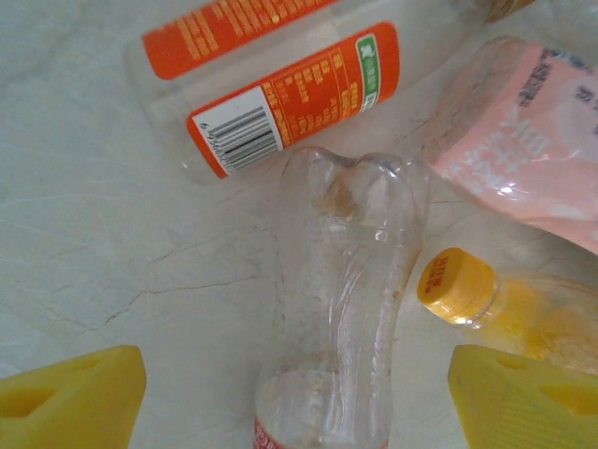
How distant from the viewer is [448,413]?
0.680 ft

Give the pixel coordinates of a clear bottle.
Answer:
(341, 262)

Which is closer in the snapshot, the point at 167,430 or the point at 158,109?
the point at 158,109

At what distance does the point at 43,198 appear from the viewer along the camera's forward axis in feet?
0.589

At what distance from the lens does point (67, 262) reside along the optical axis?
0.609 feet

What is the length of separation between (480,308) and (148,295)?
0.158 m

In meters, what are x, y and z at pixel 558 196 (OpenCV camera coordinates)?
(0.095, -0.010, 0.130)

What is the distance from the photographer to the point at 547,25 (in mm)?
169

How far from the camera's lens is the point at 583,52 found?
0.564 feet

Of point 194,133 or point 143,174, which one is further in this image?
point 143,174

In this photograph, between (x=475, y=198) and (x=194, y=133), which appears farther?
(x=475, y=198)

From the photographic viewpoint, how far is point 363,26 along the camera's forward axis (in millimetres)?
115

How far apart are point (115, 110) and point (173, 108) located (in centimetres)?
7.7

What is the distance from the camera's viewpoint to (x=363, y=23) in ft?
0.376

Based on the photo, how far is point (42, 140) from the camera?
174 millimetres

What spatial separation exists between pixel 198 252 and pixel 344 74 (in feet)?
0.367

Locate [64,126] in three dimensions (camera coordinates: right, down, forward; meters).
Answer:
(-0.110, -0.047, 0.173)

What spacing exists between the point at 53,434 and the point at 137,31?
0.166 m
